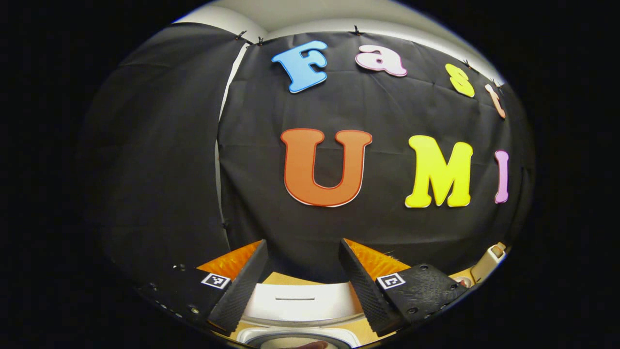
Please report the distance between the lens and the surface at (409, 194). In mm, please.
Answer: 462 millimetres.
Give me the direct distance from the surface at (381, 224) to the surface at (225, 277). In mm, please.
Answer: 533 millimetres.
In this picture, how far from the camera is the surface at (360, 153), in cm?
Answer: 50.4 centimetres.
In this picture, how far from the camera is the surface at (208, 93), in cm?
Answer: 47.4 centimetres.
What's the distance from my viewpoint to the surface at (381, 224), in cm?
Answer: 48.6 centimetres.
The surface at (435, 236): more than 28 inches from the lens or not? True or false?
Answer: False.
